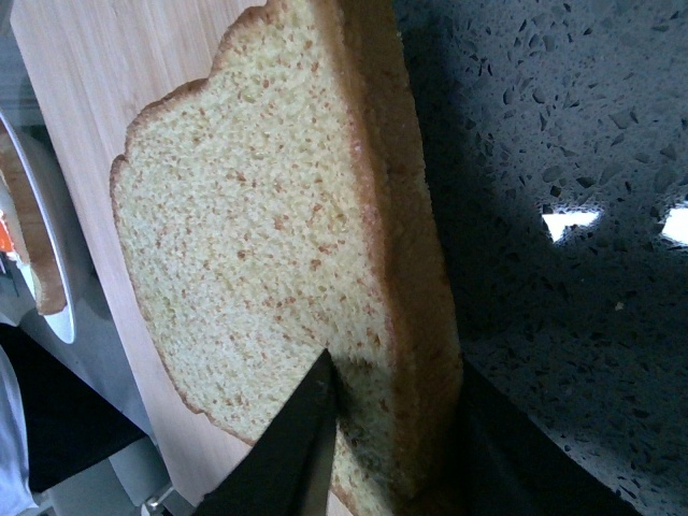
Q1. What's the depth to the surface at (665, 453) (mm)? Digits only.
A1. 84

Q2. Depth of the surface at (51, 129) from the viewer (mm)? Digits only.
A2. 256

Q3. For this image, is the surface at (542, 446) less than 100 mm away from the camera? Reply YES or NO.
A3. YES

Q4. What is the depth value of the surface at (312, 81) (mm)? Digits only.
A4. 73

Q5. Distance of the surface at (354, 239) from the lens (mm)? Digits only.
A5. 76

